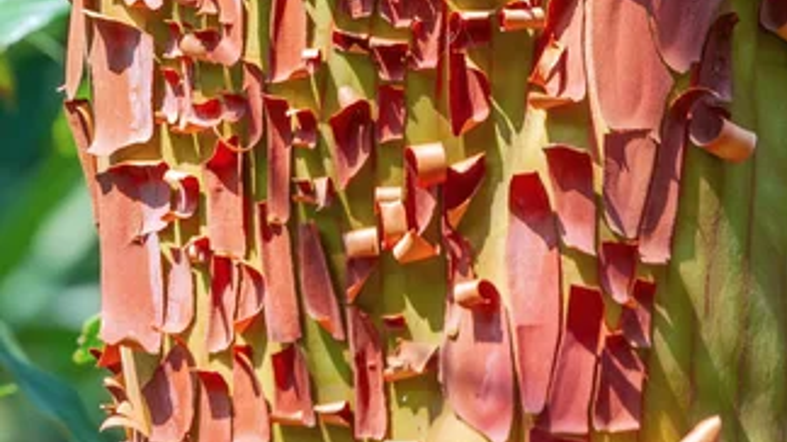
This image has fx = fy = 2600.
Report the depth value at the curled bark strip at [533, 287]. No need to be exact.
approximately 0.78 meters
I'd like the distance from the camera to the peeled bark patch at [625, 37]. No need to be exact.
approximately 0.79 meters
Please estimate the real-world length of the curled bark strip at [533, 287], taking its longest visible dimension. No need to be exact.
approximately 0.07 meters
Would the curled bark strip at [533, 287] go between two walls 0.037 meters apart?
yep
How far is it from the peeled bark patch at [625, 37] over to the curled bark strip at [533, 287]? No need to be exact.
approximately 0.08 meters
